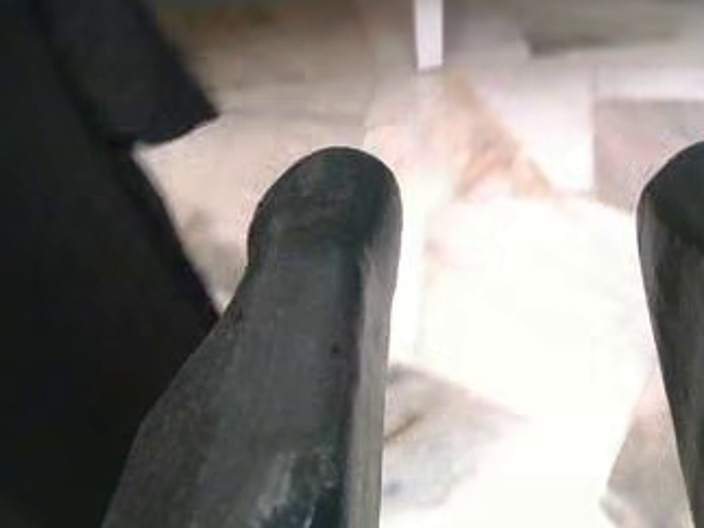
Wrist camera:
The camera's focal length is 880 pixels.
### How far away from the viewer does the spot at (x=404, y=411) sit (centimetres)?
The estimated depth of the spot at (x=404, y=411) from the camera is 89.0 cm.

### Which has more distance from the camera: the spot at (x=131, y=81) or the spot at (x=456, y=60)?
Checking the spot at (x=456, y=60) against the spot at (x=131, y=81), the farther from the camera turns out to be the spot at (x=456, y=60).

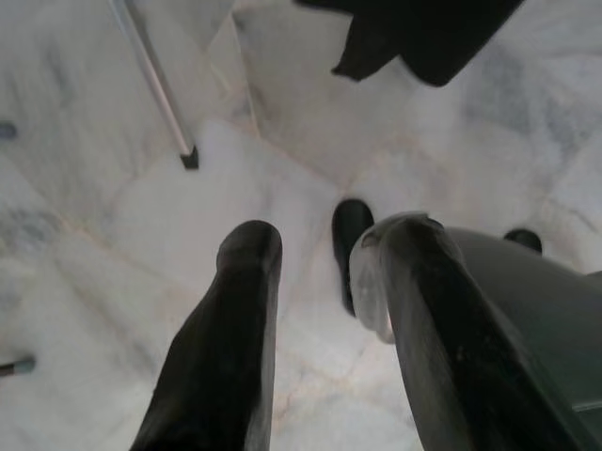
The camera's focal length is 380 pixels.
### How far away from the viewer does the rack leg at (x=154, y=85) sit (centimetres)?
The estimated depth of the rack leg at (x=154, y=85) from the camera is 46.8 cm.

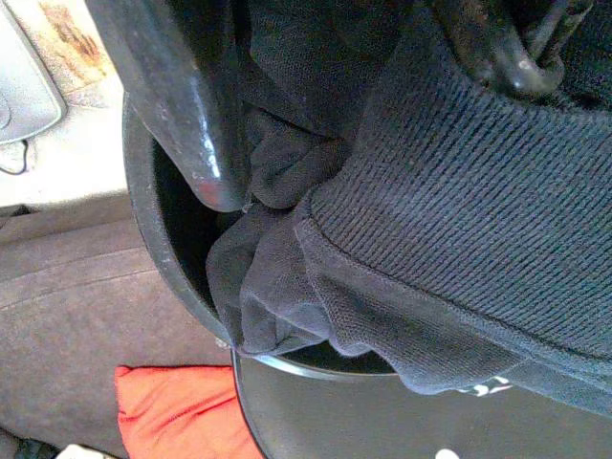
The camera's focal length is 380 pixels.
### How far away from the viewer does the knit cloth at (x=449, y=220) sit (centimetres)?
The estimated depth of the knit cloth at (x=449, y=220) from the camera is 6.7 cm.

